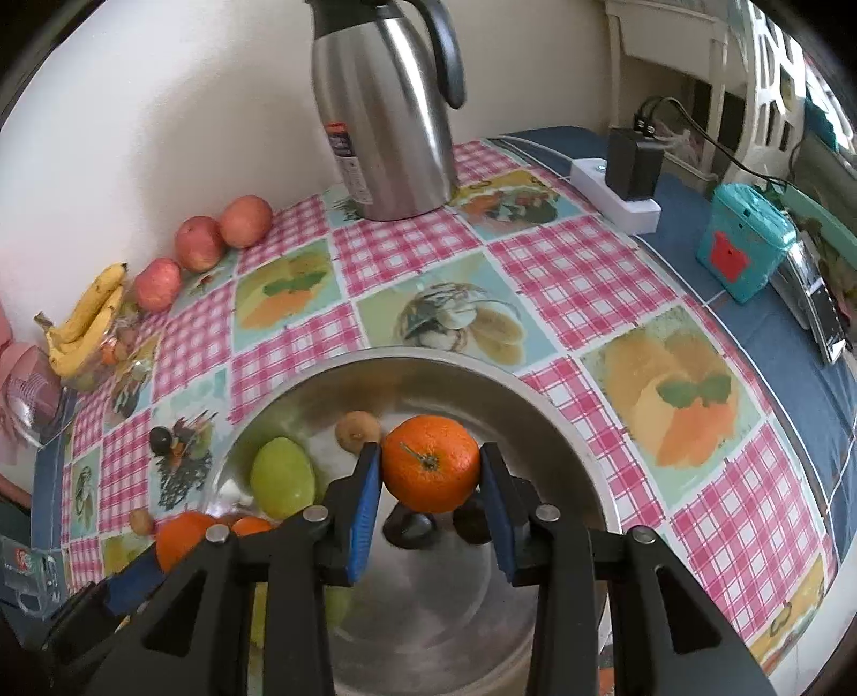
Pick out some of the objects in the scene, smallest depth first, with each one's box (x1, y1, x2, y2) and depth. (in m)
- metal bowl: [205, 347, 620, 696]; 0.135 m
- green fruit: [250, 437, 315, 520]; 0.160 m
- black power adapter: [605, 128, 664, 201]; 0.196 m
- white power strip: [568, 158, 661, 235]; 0.272 m
- red apple: [134, 258, 181, 312]; 0.315 m
- red apple: [219, 195, 273, 249]; 0.329 m
- red apple: [175, 216, 225, 273]; 0.329 m

